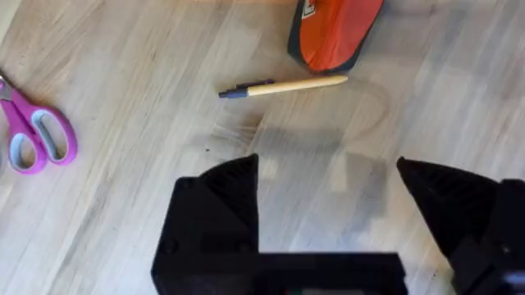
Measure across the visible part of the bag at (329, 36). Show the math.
Physical size ≈ 8.3 cm
Edge pixels: (289, 36), (366, 36)
Size in the image = 366 − 289 = 77 px
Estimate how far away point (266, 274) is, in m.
0.093
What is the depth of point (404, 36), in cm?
34.3
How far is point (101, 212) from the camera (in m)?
0.344
